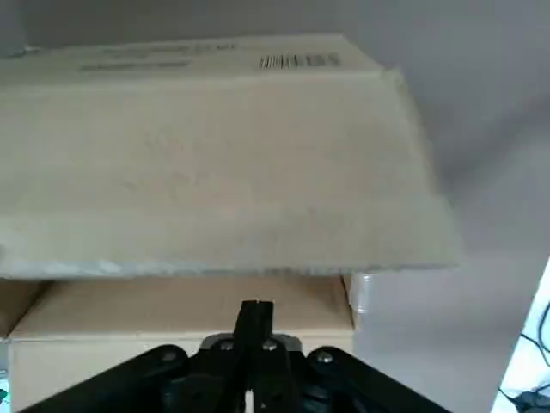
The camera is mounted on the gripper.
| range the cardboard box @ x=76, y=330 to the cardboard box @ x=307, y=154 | 25 centimeters |
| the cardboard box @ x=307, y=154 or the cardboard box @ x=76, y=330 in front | the cardboard box @ x=307, y=154 |
